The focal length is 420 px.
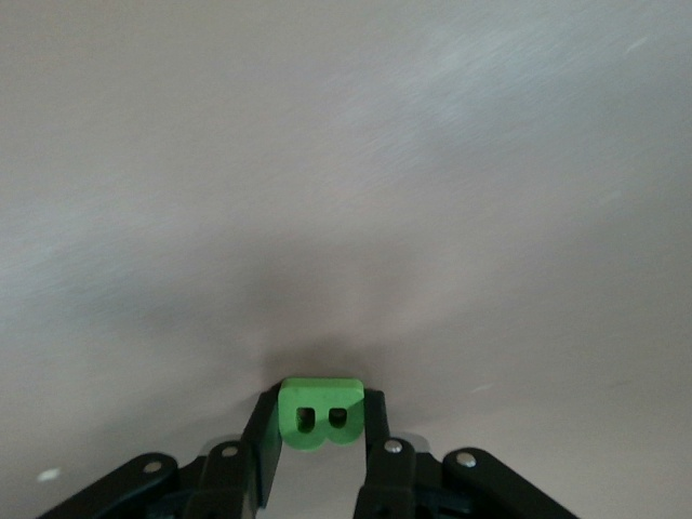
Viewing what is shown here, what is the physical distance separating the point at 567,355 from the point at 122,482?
15.5cm

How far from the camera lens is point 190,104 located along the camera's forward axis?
14.4 centimetres

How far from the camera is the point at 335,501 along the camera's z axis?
0.169 metres

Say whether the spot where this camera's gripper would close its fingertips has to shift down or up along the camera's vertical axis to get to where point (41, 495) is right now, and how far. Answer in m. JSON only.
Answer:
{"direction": "down", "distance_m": 0.033}

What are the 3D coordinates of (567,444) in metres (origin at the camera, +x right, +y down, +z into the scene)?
(0.089, 0.075, 0.168)

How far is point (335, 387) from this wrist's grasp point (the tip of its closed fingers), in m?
0.022

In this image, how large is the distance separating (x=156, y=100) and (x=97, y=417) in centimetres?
12.1

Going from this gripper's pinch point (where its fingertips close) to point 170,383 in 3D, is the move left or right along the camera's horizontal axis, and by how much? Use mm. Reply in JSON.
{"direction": "left", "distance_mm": 57}

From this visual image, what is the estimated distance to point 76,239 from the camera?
0.149 m

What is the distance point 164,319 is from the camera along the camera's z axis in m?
0.155

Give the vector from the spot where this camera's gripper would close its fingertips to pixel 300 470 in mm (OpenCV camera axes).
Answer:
(-8, 24, 2)

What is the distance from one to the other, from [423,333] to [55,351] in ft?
0.454

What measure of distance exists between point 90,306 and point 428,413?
134mm

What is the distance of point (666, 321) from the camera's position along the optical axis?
0.162 metres

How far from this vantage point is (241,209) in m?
0.150

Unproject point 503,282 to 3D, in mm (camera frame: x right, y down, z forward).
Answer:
(58, 8, 157)

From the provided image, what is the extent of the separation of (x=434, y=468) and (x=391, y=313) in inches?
2.29

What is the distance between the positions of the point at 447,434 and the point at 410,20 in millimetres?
154

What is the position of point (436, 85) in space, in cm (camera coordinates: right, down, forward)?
(3.1, -6.1, 14.6)

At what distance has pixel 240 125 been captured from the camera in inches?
5.73

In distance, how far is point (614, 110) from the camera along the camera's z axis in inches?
5.89

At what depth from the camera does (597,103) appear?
0.489ft
